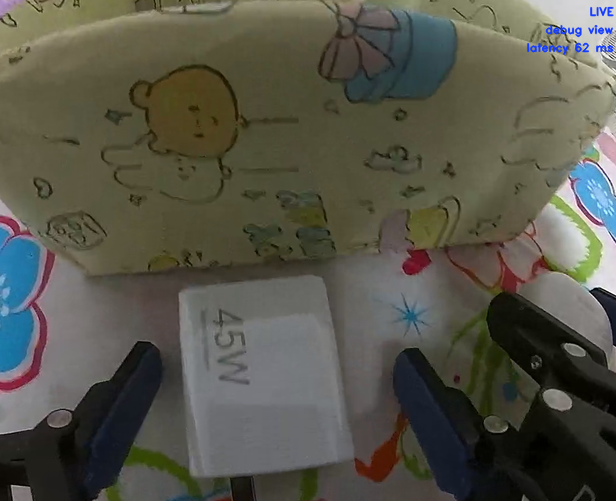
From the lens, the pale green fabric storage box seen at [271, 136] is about 2.8 inches away.
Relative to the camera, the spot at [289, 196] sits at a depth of 3.7 inches.
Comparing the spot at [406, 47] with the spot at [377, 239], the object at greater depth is the spot at [377, 239].
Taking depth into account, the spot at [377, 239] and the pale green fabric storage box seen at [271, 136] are 2.5 inches apart.
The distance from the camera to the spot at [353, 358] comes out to 4.8 inches.
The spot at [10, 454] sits 1.9 inches from the camera.
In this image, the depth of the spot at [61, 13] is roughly 3.3 inches.
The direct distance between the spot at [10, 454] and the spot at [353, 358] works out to 4.3 inches.
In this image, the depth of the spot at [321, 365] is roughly 3.8 inches.
